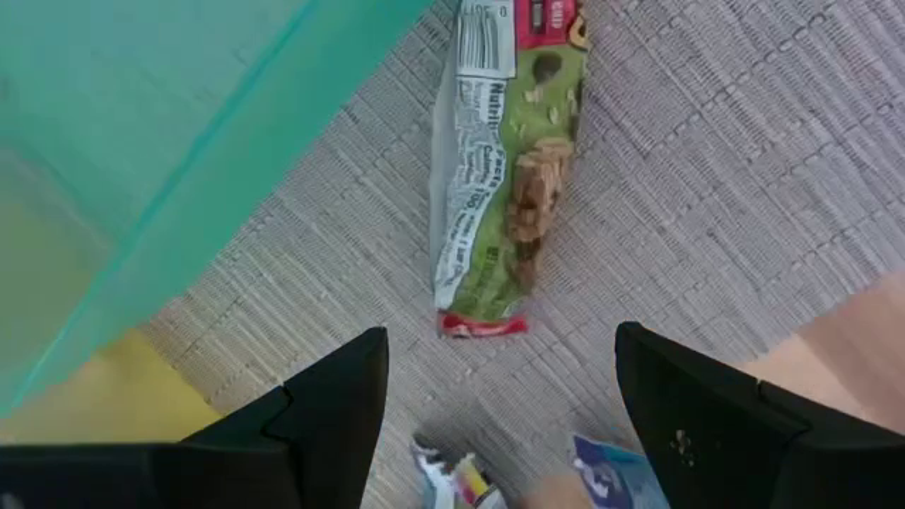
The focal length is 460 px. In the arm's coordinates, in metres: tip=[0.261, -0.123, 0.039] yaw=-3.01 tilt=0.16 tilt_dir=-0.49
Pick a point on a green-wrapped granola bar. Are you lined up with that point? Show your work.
Green-wrapped granola bar: pixel (502, 184)
Where the gripper would land: (503, 300)
Offset right in the image ~ 0.000 m
Offset up in the image ~ 0.034 m
Image right, in the arm's axes = (cos(yaw), sin(yaw)) = (cos(-3.01), sin(-3.01)) = (-0.991, -0.131)
Image up, in the arm's axes = (-sin(yaw), cos(yaw)) = (0.131, -0.991)
Move = offset right * image right + offset up * image up = 0.000 * (-0.991, -0.131) + 0.034 * (0.131, -0.991) = (0.004, -0.034) m
New position = tip + move = (0.261, -0.123) + (0.004, -0.034) = (0.265, -0.157) m
Distance to move = sqrt(0.004**2 + (-0.034)**2) = 0.034 m
Lined up (within 0.02 m)? 0.034 >= 0.02, so no
